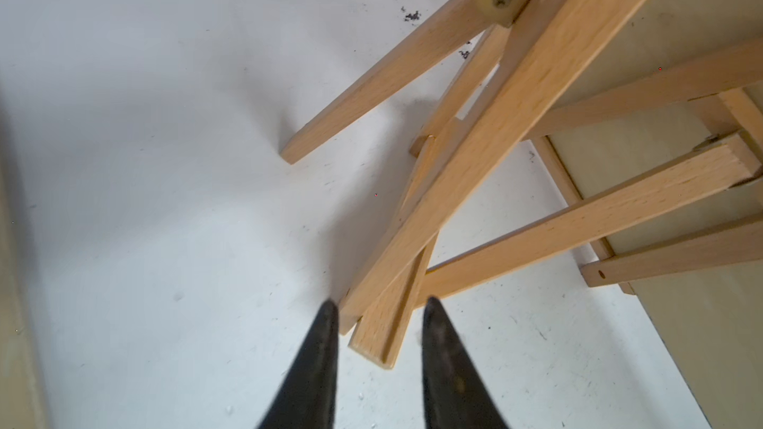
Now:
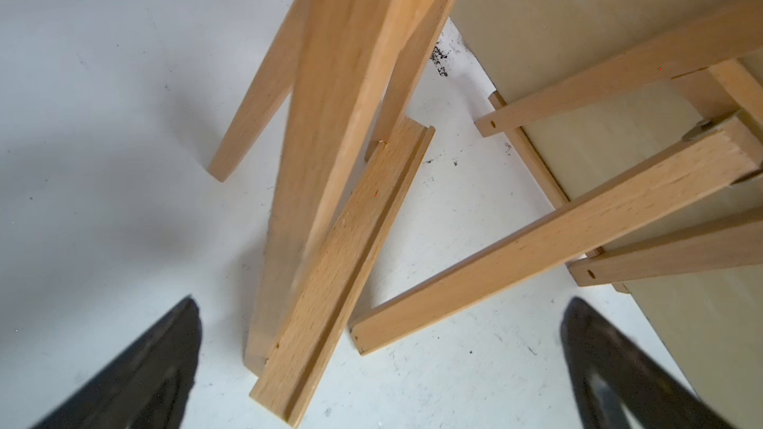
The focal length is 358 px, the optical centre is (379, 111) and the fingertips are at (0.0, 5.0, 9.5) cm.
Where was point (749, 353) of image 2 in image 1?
[739, 347]
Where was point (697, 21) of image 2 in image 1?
[711, 55]
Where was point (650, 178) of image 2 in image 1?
[664, 178]
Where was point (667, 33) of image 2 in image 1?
[687, 62]
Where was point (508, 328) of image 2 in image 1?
[523, 313]
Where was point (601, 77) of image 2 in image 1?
[627, 95]
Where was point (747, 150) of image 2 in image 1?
[744, 161]
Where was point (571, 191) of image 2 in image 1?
[588, 194]
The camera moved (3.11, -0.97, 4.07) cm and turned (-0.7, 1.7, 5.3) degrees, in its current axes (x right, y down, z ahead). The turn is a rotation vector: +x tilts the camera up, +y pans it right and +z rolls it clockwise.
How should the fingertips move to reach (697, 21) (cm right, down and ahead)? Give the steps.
Same point in image 1: (711, 55)
Lens distortion: small, but non-square pixels can throw off triangulation
Estimated depth ≈ 14.2 cm
Right of the camera ≈ 12.6 cm
Down from the camera ≈ -3.4 cm
From the fingertips = (right, down, depth) - fingertips = (12.6, -3.4, 14.2) - (0.0, 5.0, 9.5) = (12.6, -8.4, 4.7) cm
Between the fingers? no
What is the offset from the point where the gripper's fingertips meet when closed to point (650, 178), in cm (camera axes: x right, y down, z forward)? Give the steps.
Same point in image 1: (664, 178)
Lens distortion: small
Corrected for the turn = (664, 178) rotated by (0.7, -1.7, -5.3) degrees = (651, 147)
Disparity in y = 147 - 178 = -31 px
Pixels from centre = 147 - 111 = 36 px
Depth = (focal length × move down - pixels from centre × move ahead) / disparity = (358 × (-0.97) - 36 × 4.07) / (-31) = (-347.26 - 146.52) / (-31) = -493.78 / (-31) = 15.9 cm
Right of the camera ≈ 12.1 cm
Down from the camera ≈ 2.8 cm
From the fingertips = (right, down, depth) - fingertips = (12.1, 2.8, 15.9) - (0.0, 5.0, 9.5) = (12.1, -2.2, 6.4) cm
Between the fingers? no
